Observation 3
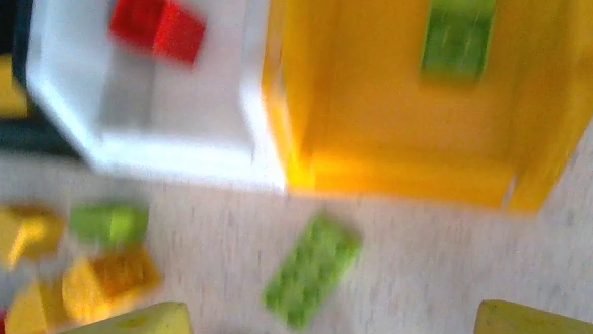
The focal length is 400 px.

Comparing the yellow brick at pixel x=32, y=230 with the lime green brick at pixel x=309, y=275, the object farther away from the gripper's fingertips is the yellow brick.
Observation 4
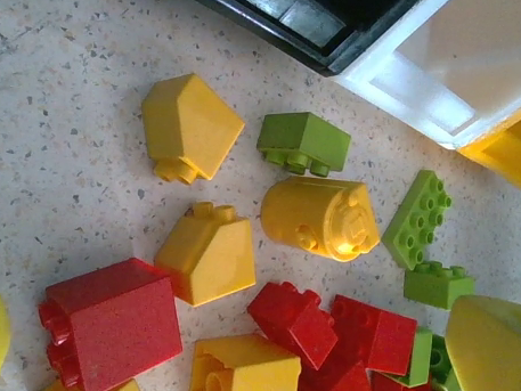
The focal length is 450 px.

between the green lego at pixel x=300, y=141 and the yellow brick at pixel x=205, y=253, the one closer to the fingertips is the yellow brick.
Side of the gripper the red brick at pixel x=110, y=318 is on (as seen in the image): left
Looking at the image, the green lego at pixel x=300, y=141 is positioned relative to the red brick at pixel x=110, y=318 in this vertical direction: up.
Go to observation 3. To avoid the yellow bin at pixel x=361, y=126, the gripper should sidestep left.
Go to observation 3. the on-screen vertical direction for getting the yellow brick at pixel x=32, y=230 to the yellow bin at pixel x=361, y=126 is up
